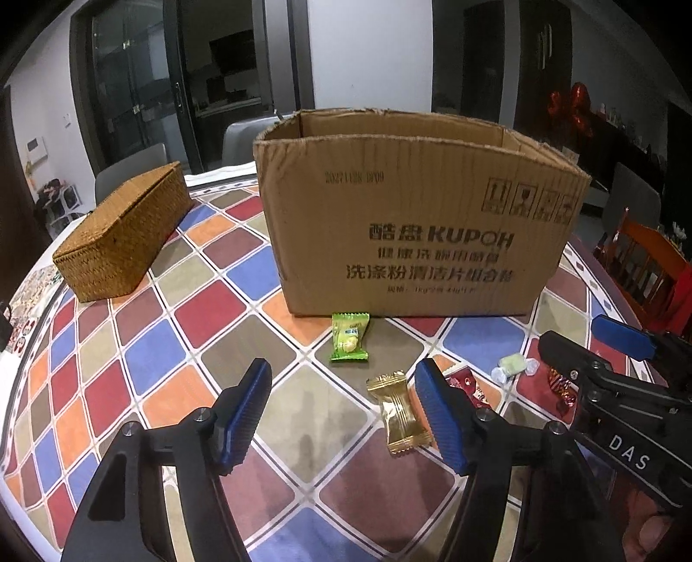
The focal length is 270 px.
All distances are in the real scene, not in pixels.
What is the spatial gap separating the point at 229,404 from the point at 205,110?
12.463 feet

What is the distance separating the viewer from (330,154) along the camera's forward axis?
127mm

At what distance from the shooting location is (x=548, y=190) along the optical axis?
0.406ft

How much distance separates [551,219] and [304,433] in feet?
0.749

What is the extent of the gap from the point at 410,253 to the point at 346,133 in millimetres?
158

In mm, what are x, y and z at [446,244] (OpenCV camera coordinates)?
(69, -33, 165)

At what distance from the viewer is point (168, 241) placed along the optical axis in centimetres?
34.9

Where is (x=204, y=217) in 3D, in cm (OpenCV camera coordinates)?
(-23.2, -12.8, 39.0)

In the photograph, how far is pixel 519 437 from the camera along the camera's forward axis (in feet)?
0.204

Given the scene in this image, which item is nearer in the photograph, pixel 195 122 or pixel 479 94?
pixel 195 122

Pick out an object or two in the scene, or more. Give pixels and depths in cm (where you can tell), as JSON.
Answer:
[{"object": "patterned tablecloth", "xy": [208, 311], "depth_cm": 24.4}, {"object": "cardboard box", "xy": [411, 225], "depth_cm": 15.7}, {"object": "gold candy", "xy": [400, 409], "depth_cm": 16.3}, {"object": "green candy packet", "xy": [350, 337], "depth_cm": 19.8}, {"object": "closed woven basket", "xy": [126, 234], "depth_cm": 25.2}, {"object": "red packet", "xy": [469, 387]}]

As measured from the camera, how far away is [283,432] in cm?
16.4

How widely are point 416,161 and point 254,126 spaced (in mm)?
625

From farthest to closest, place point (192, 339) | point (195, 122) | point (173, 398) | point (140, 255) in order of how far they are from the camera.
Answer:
point (195, 122) > point (140, 255) > point (192, 339) > point (173, 398)

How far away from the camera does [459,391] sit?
0.087 metres

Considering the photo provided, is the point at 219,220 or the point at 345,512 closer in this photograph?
the point at 345,512

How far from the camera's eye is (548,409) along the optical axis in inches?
6.03

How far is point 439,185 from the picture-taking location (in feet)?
0.442
